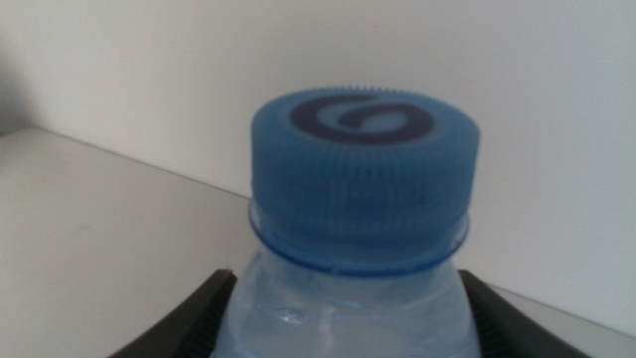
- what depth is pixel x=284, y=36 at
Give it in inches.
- 13.5 inches
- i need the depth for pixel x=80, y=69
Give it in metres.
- 0.502 metres
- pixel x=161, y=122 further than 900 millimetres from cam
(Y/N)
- N
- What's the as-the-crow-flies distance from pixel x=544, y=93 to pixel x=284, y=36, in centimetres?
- 18.6 centimetres
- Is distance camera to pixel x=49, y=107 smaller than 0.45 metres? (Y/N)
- N
